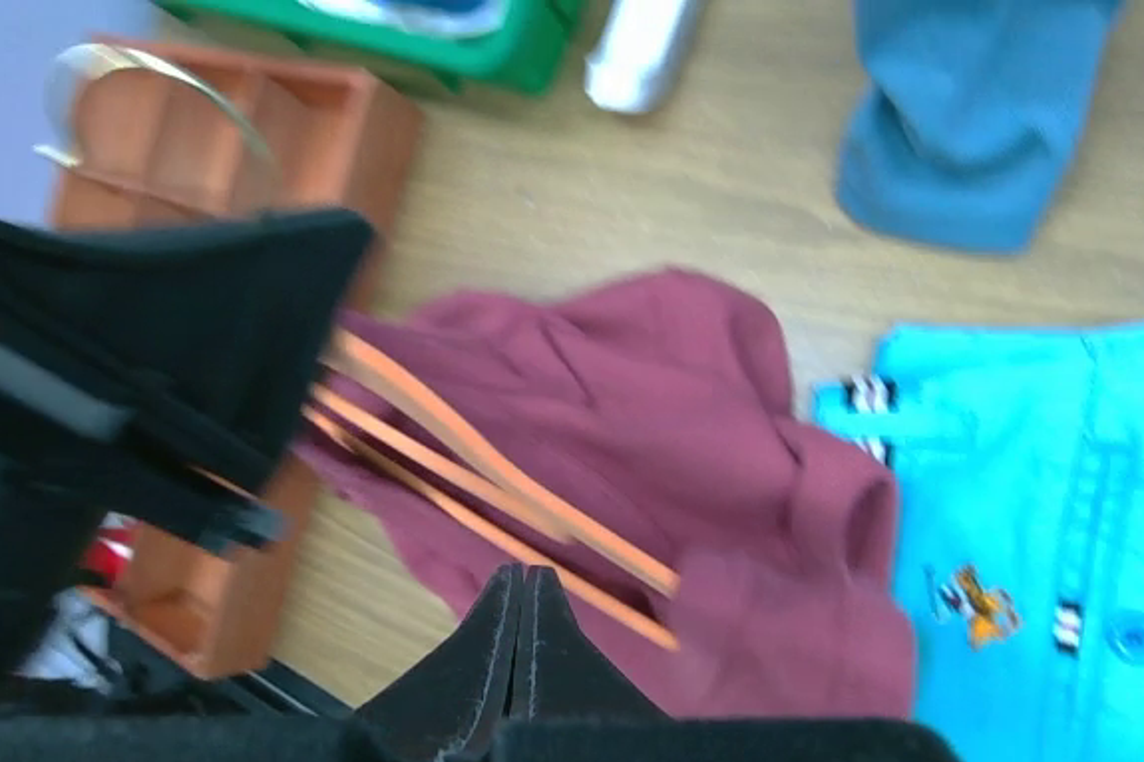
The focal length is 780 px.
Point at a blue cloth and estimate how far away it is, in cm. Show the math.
Pixel: (965, 130)
Edges: (859, 106), (1081, 129)
Size in the image = √((1081 - 859)² + (129 - 106)²) = 223 px
Physical size ≈ 7.7 cm
Depth = focal length × physical size / size in the image = 780 × 7.7 / 223 = 26.9 cm
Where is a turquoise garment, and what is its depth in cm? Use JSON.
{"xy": [1037, 446], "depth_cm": 27.5}
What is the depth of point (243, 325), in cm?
19.6
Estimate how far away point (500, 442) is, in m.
0.34
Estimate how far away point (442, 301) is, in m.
0.41
